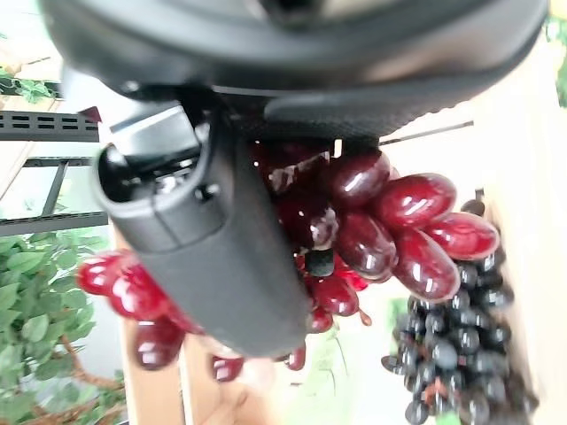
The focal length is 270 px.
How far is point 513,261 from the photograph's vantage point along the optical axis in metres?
0.190

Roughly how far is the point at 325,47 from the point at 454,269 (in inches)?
3.32

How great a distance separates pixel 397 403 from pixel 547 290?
171mm

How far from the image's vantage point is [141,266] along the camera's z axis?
3.42 inches

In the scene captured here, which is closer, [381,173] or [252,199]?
[252,199]

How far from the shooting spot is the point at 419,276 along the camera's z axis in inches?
3.57

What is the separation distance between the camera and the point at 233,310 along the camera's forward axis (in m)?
0.068

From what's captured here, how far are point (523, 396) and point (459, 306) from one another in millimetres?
66

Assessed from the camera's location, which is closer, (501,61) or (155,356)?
(501,61)

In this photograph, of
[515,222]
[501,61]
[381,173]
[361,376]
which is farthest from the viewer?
[361,376]

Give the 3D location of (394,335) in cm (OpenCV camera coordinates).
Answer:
(10.4, 10.6, 24.6)

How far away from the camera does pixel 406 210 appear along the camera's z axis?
0.299 feet

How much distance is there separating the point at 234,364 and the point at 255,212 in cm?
9.3

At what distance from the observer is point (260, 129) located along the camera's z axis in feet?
0.234

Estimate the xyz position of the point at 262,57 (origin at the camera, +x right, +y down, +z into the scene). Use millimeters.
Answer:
(-3, -26, 44)

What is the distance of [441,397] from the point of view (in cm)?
19.9

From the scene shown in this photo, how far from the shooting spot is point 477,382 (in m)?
0.183

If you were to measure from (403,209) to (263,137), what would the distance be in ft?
0.174

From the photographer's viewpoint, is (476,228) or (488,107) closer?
(476,228)

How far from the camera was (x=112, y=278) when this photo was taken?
88 mm

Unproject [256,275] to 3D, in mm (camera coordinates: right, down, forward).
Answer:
(-6, 14, 65)

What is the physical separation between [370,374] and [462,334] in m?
0.113

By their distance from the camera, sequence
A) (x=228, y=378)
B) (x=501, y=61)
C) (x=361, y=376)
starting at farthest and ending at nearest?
(x=361, y=376), (x=228, y=378), (x=501, y=61)
